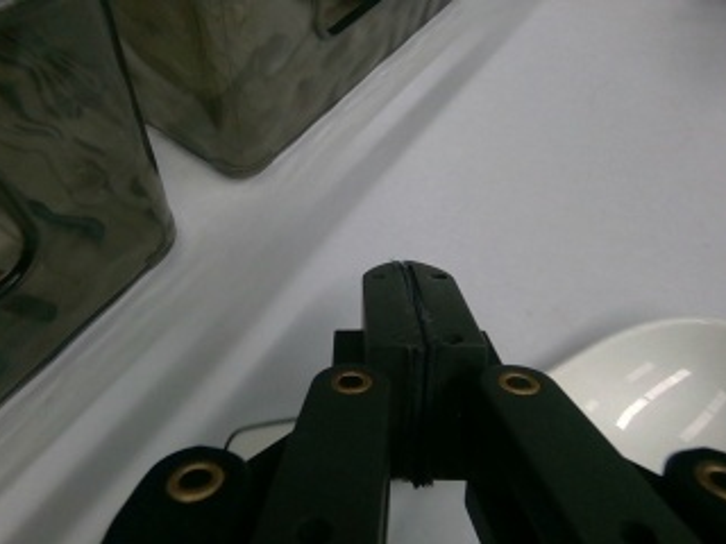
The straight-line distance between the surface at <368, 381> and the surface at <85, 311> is 8.7 cm.
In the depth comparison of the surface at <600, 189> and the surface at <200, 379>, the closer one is the surface at <200, 379>.
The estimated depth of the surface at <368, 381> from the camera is 6.8 cm.
